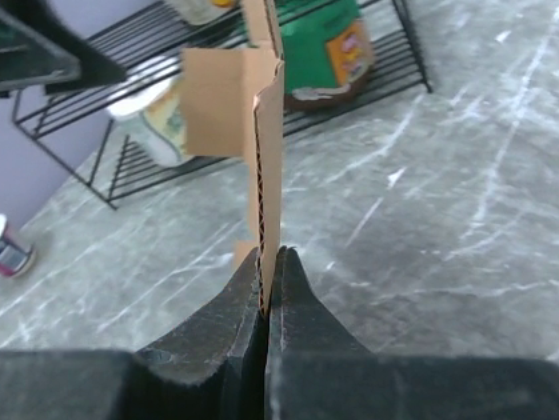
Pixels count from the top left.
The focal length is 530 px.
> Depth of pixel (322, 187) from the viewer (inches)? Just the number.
21.0
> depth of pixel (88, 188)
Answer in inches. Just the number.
30.1
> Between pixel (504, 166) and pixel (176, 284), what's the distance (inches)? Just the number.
13.4
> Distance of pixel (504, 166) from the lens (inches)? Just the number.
17.4
